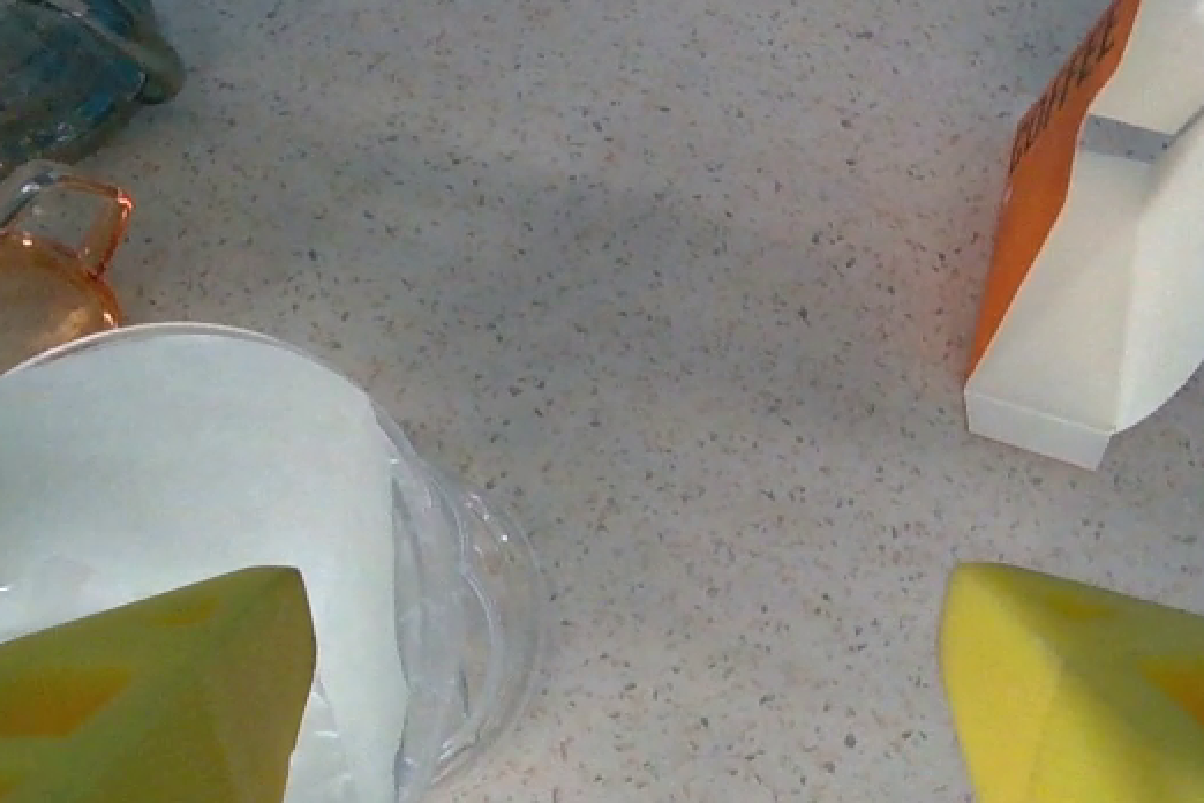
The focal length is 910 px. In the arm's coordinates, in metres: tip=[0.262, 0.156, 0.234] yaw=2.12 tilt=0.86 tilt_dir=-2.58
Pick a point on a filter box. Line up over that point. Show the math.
Filter box: pixel (1149, 211)
Going straight down, the gripper lands at: (632, 644)
Offset right in the image ≈ 0.200 m
Offset up in the image ≈ 0.152 m
Image right, in the arm's axes = (cos(yaw), sin(yaw)) = (cos(2.12), sin(2.12)) = (-0.522, 0.853)
Image up, in the arm's axes = (-sin(yaw), cos(yaw)) = (-0.853, -0.522)
Move = offset right × image right + offset up × image up = 0.200 × (-0.522, 0.853) + 0.152 × (-0.853, -0.522) = (-0.234, 0.091) m
New position = tip + move = (0.262, 0.156) + (-0.234, 0.091) = (0.028, 0.247) m
Distance to move = √((-0.234)² + 0.091²) = 0.251 m
Lined up before the move (within 0.02 m)? 0.251 ≥ 0.02, so no
